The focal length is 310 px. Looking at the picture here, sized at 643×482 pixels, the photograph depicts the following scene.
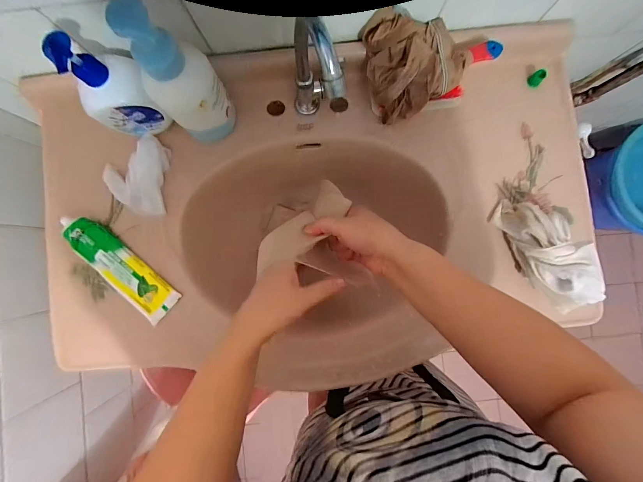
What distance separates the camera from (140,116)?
0.41 meters

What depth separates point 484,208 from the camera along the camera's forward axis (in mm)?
440

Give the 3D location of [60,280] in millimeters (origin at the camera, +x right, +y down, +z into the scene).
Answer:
(-383, 58, 451)

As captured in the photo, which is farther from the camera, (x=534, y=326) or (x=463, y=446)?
(x=534, y=326)

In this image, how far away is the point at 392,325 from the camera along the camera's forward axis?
438 mm

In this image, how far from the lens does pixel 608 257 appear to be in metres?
1.18

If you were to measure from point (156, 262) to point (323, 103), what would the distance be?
1.126 feet

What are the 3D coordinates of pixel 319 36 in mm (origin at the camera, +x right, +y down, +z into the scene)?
(-1, -177, 262)

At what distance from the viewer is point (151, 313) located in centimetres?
44.3

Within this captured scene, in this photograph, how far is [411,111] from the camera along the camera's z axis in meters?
0.42

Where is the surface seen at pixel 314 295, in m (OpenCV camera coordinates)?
(-0.008, 0.058, 0.326)

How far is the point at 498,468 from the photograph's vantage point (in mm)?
202

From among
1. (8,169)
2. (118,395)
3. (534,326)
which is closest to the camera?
(534,326)

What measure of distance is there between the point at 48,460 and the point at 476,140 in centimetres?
86.8

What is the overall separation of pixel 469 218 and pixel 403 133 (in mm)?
156

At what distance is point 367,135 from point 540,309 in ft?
1.12

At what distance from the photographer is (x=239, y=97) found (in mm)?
459

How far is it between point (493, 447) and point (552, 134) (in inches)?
16.95

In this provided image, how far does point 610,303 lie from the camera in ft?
3.68

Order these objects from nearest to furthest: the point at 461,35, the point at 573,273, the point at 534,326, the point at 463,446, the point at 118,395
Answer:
the point at 463,446
the point at 534,326
the point at 573,273
the point at 461,35
the point at 118,395

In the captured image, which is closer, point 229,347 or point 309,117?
point 229,347

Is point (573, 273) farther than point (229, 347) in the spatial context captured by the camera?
Yes

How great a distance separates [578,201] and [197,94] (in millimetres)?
528
